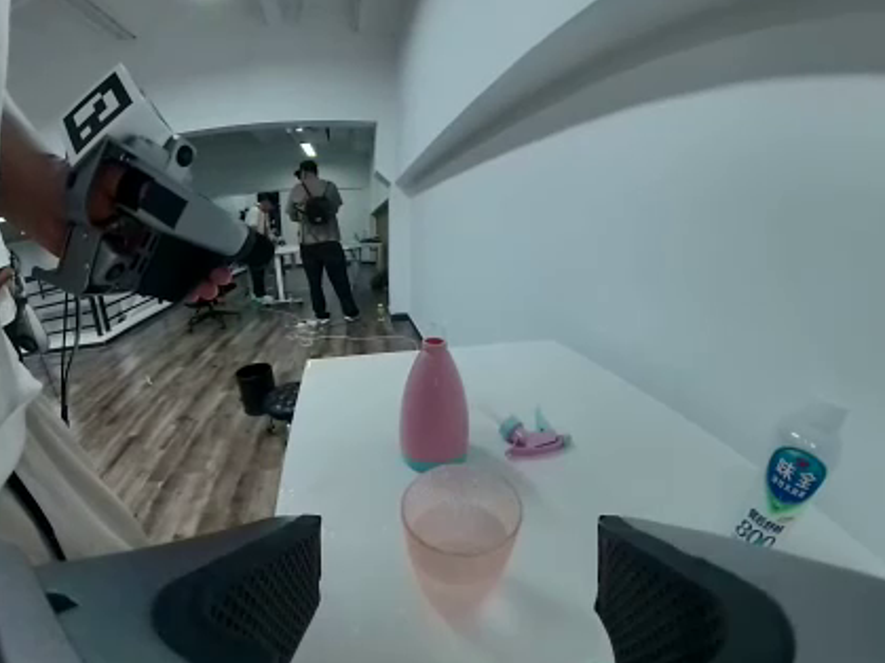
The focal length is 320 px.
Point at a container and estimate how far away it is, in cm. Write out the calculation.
Location: (431, 406)
Edge pixels: (402, 403), (467, 403)
Size in pixels = 467 − 402 = 65 px
Physical size ≈ 7.2 cm
Depth = focal length × physical size ÷ size in pixels = 320 × 7.2 ÷ 65 = 35.4 cm
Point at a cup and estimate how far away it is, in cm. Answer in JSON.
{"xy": [459, 537], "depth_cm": 23.4}
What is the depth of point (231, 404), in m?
1.821
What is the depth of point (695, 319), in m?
0.483
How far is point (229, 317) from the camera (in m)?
3.525
